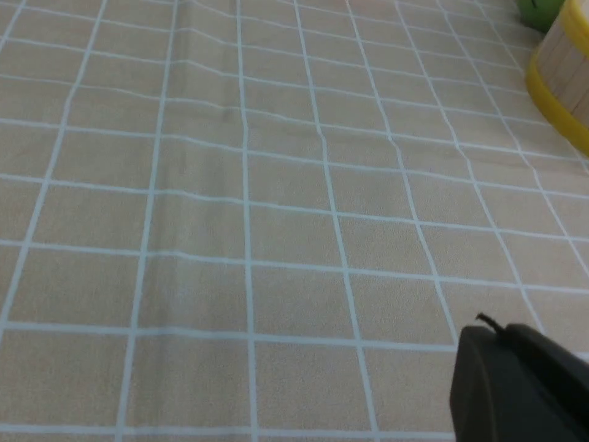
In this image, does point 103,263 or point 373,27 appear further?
point 373,27

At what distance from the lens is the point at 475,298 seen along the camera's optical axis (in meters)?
0.277

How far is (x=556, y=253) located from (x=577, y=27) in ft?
0.618

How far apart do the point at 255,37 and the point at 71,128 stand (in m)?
0.168

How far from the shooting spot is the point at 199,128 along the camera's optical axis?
1.027ft

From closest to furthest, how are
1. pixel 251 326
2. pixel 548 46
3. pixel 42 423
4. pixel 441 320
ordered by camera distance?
pixel 42 423
pixel 251 326
pixel 441 320
pixel 548 46

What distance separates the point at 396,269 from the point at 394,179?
0.228 feet

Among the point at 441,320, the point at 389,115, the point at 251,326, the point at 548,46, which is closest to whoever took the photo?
the point at 251,326

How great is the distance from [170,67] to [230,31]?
0.234 ft

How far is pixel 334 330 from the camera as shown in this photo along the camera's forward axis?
0.797ft

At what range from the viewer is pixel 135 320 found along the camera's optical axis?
0.223m

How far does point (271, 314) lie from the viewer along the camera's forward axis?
241 millimetres

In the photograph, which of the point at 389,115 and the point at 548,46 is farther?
the point at 548,46

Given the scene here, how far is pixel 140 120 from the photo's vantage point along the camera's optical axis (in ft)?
1.004

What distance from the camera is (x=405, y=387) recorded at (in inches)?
9.16

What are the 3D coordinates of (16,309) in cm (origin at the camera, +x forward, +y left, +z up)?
(21.4, 10.8, -3.5)

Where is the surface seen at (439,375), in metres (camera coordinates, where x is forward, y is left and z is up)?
(0.241, -0.063, -0.067)

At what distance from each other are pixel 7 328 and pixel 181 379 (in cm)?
6.8

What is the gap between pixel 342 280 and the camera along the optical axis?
26.4cm

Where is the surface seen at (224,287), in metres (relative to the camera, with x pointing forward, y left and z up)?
(0.244, 0.031, -0.030)

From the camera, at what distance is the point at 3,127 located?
0.278m

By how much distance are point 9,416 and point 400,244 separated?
19.3 cm

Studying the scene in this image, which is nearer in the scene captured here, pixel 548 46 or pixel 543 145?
pixel 543 145
